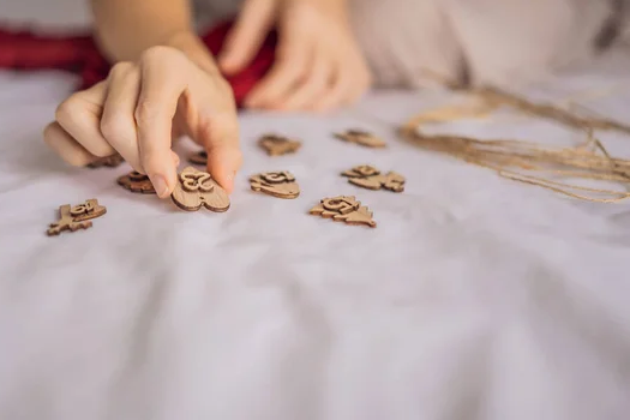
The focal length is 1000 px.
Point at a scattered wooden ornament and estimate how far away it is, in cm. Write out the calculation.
Pixel: (343, 210)
Opposite edges: (313, 207), (376, 223)
Span in the image = sqrt((376 - 313)^2 + (223 - 207)^2) = 65 px
Real span ≈ 3.3 cm
Depth = focal length * real span / span in the image = 1000 * 3.3 / 65 = 50.8 cm
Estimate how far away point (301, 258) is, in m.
0.471
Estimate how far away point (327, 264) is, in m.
0.468
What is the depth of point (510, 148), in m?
0.610
